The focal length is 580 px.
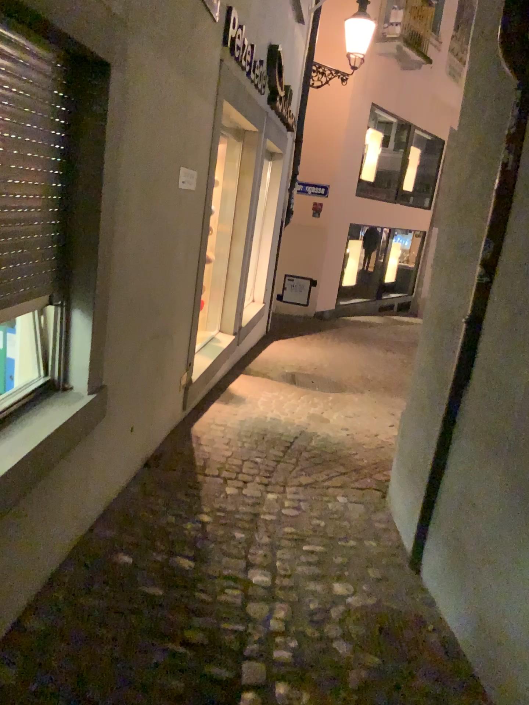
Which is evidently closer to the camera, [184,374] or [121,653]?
[121,653]

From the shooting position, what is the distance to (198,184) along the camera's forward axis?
3426mm

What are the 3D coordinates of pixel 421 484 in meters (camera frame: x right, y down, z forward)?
(0.72, 0.64, 2.67)

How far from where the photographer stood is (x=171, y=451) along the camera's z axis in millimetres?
3551

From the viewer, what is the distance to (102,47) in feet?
6.00

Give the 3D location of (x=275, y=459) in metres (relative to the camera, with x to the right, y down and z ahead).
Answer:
(0.08, 0.73, 3.70)

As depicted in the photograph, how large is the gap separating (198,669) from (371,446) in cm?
256

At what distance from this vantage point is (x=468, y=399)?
2307 millimetres

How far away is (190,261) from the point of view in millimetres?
3518

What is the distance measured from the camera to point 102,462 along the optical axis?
2473 mm

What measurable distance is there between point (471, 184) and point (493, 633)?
5.64 feet

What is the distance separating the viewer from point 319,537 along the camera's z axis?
2.78 meters

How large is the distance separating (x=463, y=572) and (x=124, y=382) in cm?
158

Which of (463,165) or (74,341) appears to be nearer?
(74,341)

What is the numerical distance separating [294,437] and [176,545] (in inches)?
69.8

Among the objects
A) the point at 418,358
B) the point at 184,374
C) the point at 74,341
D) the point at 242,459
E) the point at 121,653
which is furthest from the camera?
the point at 184,374

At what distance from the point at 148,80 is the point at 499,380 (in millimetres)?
1748

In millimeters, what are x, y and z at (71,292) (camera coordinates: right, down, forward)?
(-687, -189, 2090)

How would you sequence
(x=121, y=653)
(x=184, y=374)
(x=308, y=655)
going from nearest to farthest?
1. (x=121, y=653)
2. (x=308, y=655)
3. (x=184, y=374)

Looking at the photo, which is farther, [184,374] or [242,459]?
[184,374]

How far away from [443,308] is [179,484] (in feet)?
5.35

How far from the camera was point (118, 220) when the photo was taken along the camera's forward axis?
2264 millimetres

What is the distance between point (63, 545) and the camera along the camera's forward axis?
2.19 metres
